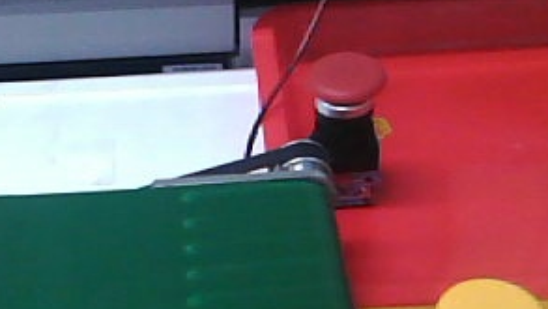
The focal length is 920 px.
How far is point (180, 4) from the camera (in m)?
0.558
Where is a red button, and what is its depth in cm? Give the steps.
Position in the image: (346, 77)
Edge pixels: (311, 79), (386, 79)
Size in pixels = 386 - 311 = 75 px
Actual size ≈ 3.5 cm
Depth = focal length * actual size / size in pixels = 920 * 3.5 / 75 = 42.9 cm
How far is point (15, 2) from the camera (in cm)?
55.4
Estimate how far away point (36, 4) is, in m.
0.554
